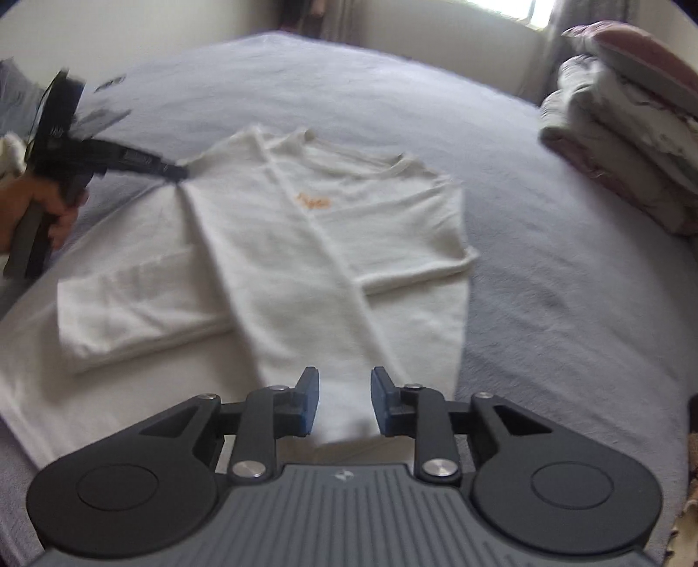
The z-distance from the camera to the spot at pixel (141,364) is 7.2 inches.
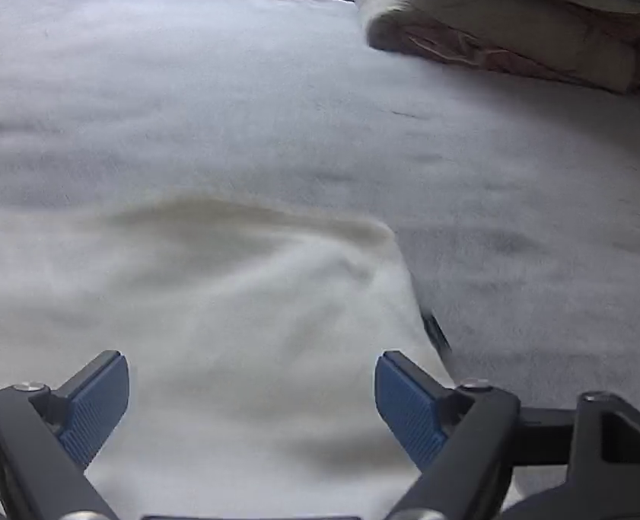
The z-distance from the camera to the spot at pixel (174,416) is 6.7 inches.
